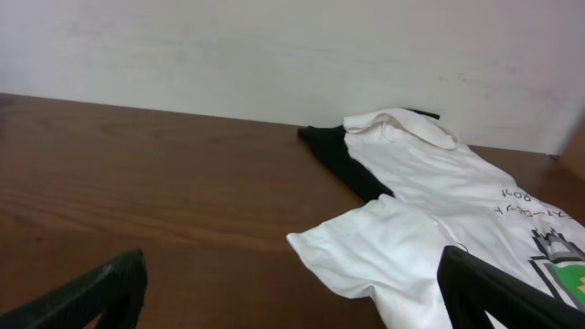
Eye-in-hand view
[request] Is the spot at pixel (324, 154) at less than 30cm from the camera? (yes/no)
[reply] No
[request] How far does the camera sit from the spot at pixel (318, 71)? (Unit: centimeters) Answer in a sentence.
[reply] In this image, the depth of the spot at pixel (318, 71) is roughly 56.4cm.
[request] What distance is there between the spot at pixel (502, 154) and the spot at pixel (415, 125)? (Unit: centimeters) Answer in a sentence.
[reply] The spot at pixel (415, 125) lies at a distance from the spot at pixel (502, 154) of about 19.8cm.
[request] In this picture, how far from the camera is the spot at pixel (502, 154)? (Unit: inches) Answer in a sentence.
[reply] Seen from the camera, the spot at pixel (502, 154) lies at a depth of 23.8in.
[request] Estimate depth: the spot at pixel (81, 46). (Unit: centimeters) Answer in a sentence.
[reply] From the lens, the spot at pixel (81, 46) is about 56.1cm away.
